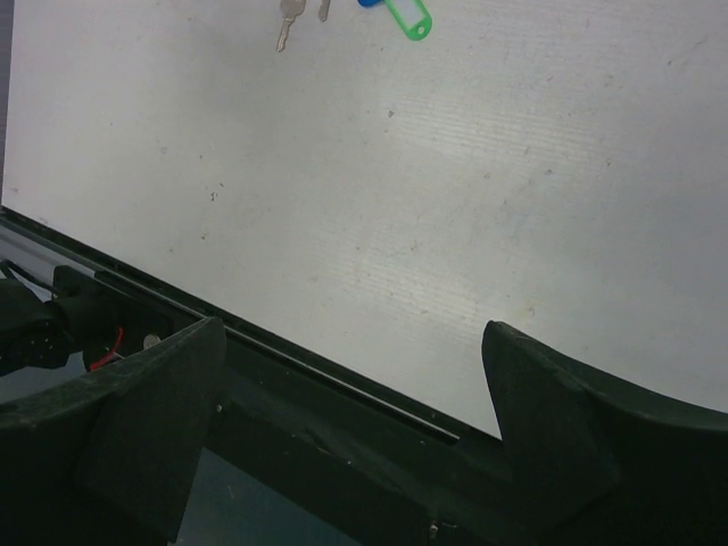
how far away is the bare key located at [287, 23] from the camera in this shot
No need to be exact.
Around 39 cm.

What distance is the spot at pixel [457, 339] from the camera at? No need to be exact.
Maybe 36 cm.

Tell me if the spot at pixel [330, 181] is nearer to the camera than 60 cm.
yes

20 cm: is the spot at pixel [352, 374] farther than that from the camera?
yes

